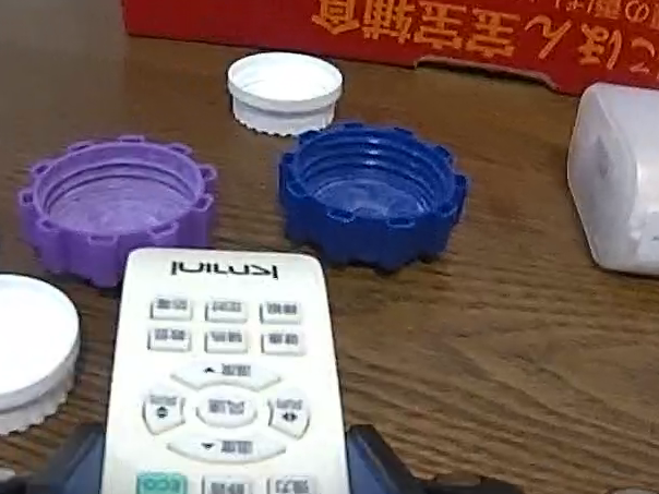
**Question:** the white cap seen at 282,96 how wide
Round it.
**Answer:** About 4 cm

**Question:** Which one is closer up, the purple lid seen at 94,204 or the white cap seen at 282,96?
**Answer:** The purple lid

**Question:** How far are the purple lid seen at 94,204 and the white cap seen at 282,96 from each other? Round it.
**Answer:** About 9 cm

